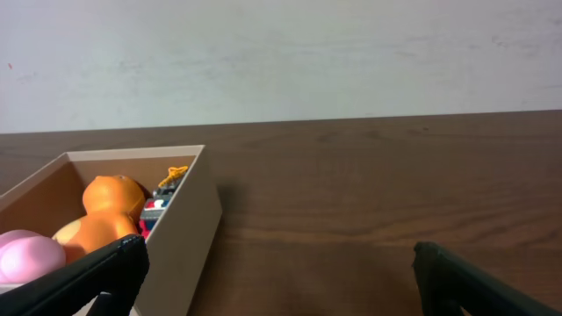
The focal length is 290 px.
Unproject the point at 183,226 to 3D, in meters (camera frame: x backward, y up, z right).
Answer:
(-0.270, -0.067, -0.090)

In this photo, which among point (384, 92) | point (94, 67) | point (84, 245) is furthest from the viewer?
point (94, 67)

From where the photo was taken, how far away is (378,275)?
27.7 cm

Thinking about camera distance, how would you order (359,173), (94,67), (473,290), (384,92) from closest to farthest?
(473,290) → (359,173) → (384,92) → (94,67)

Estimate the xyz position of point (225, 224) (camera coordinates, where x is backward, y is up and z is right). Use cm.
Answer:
(-36.3, -8.6, -6.8)

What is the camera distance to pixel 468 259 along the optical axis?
28.0 cm

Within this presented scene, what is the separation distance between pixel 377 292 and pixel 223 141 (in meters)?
0.399

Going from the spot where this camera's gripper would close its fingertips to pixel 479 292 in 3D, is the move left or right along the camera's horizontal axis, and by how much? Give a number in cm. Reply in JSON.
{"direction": "right", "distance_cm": 4.7}

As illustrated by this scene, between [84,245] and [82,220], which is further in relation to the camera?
[82,220]

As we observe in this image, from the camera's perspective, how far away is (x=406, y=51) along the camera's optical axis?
0.530 meters

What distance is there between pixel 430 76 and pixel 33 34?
2.683 feet

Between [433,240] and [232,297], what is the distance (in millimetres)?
219

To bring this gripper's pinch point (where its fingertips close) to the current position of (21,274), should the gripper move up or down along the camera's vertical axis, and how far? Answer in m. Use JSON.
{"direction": "down", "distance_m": 0.054}

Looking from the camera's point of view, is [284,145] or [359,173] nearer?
[359,173]

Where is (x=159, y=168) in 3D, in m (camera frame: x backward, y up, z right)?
(-0.350, -0.014, -0.146)

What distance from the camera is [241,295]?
0.900 ft

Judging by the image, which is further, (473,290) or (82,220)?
(82,220)

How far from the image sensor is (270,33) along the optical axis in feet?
1.773

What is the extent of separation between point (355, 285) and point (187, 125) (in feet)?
1.716

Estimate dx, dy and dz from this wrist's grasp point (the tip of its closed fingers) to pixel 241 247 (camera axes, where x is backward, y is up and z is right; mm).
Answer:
(-233, -69, -42)

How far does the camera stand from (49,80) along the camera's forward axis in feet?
2.118

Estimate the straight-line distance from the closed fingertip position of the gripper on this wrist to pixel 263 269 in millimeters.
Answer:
220

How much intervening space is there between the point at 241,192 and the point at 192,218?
0.435 feet

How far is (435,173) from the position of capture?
0.407 metres

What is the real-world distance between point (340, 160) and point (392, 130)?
5.86 inches

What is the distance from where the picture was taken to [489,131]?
0.497 metres

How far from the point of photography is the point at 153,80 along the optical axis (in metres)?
0.615
